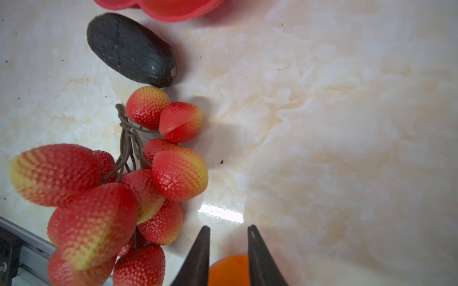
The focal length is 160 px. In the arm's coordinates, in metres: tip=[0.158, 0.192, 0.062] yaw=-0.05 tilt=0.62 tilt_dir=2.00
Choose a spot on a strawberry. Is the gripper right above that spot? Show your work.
Strawberry: at (147, 102)
Where the gripper would land: (244, 206)
Error right in the image ≈ -0.079 m
Error up in the image ≈ 0.087 m
Image right, in the arm's axes = (cos(yaw), sin(yaw)) = (cos(-0.05), sin(-0.05)) = (0.999, -0.050)
Image up, in the arm's axes = (-sin(yaw), cos(yaw)) = (0.050, 0.999)
Move = error right × image right + error up × image up = -0.079 × (0.999, -0.050) + 0.087 × (0.050, 0.999) = (-0.075, 0.091) m
Target = tip + move = (0.158, 0.192) + (-0.075, 0.091) = (0.083, 0.283) m
Distance to move = √((-0.075)² + 0.091²) = 0.118 m
Lined up (within 0.02 m)? 0.118 ≥ 0.02, so no
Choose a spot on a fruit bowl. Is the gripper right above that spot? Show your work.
Fruit bowl: at (164, 10)
Where the gripper would land: (244, 206)
Error right in the image ≈ -0.055 m
Error up in the image ≈ 0.155 m
Image right, in the arm's axes = (cos(yaw), sin(yaw)) = (cos(-0.05), sin(-0.05)) = (0.999, -0.050)
Image up, in the arm's axes = (-sin(yaw), cos(yaw)) = (0.050, 0.999)
Move = error right × image right + error up × image up = -0.055 × (0.999, -0.050) + 0.155 × (0.050, 0.999) = (-0.047, 0.158) m
Target = tip + move = (0.158, 0.192) + (-0.047, 0.158) = (0.111, 0.350) m
Distance to move = √((-0.047)² + 0.158²) = 0.165 m
Lined up (within 0.02 m)? 0.165 ≥ 0.02, so no
